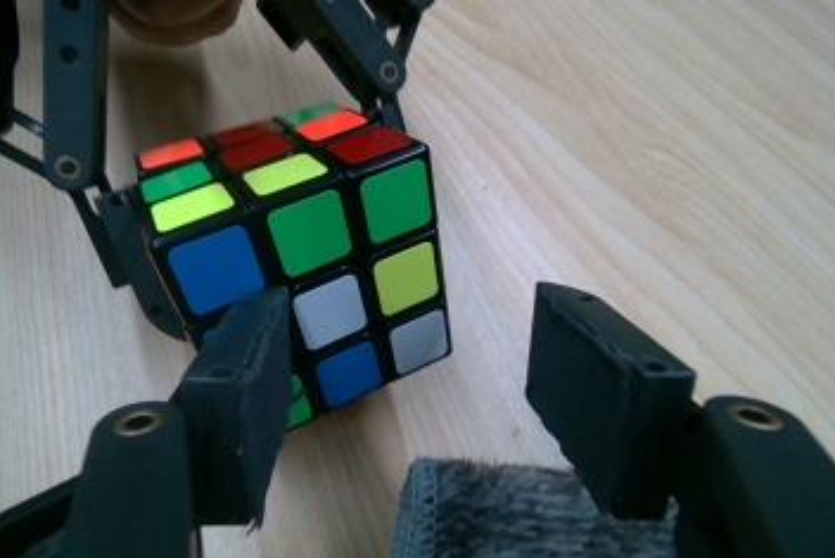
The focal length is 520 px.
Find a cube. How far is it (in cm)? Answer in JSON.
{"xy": [285, 200], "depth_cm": 9.9}
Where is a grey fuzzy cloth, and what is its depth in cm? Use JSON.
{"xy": [499, 516], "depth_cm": 10.2}
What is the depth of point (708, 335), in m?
0.174
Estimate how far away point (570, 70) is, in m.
0.246
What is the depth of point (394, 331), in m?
0.124
